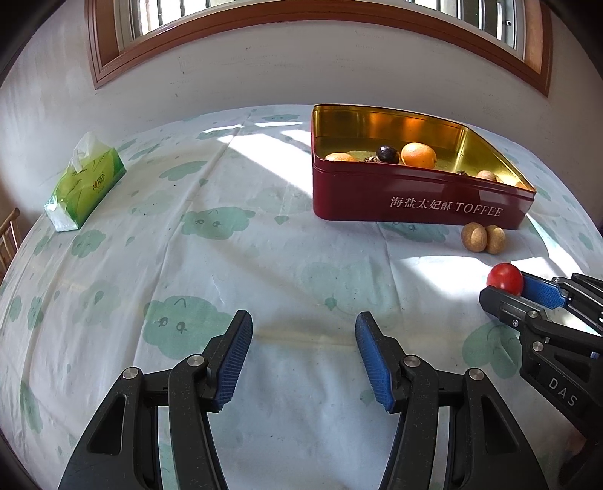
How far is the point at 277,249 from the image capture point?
0.539 ft

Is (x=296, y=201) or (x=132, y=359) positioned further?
(x=296, y=201)

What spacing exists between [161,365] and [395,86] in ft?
2.28

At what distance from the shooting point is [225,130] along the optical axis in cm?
34.1

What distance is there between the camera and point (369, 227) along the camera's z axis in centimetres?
17.6

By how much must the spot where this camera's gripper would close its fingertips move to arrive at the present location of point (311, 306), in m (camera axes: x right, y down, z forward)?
(0.005, -0.004, 0.004)

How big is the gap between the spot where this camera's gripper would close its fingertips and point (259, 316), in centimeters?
2.5

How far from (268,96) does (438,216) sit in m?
0.55

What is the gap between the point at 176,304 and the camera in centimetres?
13.6

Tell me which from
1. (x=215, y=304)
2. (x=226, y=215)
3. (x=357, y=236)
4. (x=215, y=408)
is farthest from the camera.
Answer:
(x=226, y=215)

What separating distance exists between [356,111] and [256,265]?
0.810ft

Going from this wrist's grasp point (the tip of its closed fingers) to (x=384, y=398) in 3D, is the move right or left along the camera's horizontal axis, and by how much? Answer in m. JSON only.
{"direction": "right", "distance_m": 0.029}

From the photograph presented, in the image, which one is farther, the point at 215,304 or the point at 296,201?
the point at 296,201

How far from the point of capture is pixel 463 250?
0.516 feet

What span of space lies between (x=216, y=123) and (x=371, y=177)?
37.0 cm

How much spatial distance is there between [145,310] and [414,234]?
0.693 ft

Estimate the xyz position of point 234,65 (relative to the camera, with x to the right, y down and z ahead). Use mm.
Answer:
(-178, -492, 432)

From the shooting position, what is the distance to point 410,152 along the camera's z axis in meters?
0.21

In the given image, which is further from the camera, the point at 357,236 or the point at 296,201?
the point at 296,201

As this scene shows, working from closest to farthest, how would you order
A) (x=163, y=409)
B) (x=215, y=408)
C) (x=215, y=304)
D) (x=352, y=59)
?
(x=215, y=408) → (x=163, y=409) → (x=215, y=304) → (x=352, y=59)

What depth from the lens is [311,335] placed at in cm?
12.3

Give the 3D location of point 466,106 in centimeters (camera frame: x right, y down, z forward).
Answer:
(47.7, -43.5, 44.4)

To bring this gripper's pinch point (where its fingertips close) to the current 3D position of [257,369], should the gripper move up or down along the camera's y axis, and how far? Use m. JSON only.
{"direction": "down", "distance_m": 0.026}

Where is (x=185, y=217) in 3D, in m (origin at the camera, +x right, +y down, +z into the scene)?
(-0.109, -0.035, 0.193)

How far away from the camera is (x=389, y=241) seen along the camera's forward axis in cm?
16.5

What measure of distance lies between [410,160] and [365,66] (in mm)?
427

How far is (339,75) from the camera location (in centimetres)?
45.3
